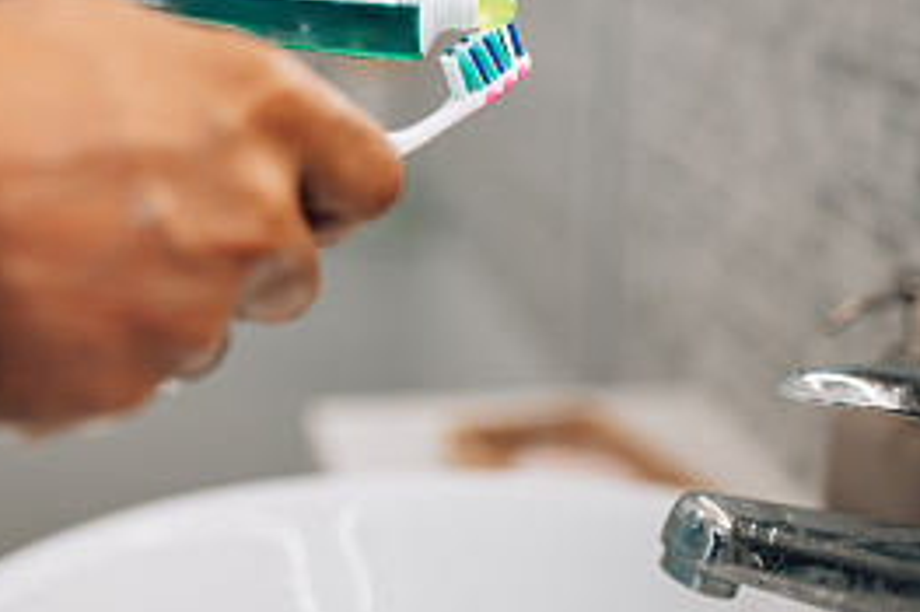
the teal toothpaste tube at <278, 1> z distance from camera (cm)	51.9
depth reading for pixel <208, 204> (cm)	39.7
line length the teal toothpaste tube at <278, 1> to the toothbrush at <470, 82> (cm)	5.3
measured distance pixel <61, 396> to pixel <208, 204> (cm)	4.7
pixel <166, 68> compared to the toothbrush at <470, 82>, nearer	pixel <166, 68>
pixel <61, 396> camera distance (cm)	39.1
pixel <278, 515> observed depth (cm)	62.4
